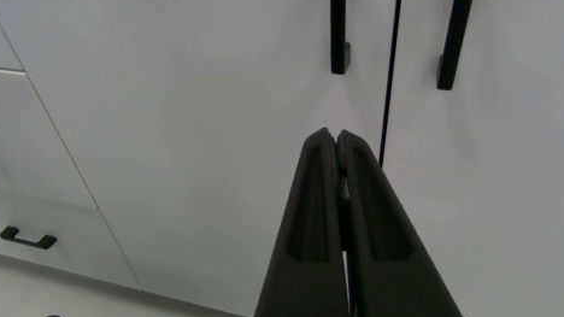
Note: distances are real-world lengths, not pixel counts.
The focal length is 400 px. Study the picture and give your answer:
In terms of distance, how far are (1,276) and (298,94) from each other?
895 millimetres

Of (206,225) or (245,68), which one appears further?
(206,225)

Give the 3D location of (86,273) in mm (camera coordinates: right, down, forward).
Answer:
(-362, 214, 745)

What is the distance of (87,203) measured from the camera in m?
0.57

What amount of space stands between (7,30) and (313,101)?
0.32 metres

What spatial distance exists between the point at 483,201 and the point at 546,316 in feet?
0.59

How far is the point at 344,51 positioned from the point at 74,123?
0.34 meters

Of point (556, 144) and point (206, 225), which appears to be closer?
point (556, 144)

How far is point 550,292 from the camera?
36.8cm

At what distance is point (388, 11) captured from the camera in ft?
0.84

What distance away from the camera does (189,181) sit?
0.46m

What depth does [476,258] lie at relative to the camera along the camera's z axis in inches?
14.71

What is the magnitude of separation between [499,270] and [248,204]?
27.2 centimetres

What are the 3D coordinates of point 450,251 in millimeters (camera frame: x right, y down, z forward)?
(170, 94, 381)

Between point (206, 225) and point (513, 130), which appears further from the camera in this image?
point (206, 225)

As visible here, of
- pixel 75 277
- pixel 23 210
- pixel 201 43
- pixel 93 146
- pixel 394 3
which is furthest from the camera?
pixel 75 277

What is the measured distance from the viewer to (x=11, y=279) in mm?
880

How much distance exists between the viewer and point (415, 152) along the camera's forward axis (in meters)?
0.32

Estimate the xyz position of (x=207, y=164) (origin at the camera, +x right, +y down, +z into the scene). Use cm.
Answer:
(-8.0, 0.7, 42.9)

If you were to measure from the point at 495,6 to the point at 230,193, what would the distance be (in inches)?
12.56

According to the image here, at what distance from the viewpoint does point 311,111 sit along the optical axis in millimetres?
334

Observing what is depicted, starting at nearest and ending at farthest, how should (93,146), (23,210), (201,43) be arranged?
1. (201,43)
2. (93,146)
3. (23,210)

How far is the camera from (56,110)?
45.5 cm
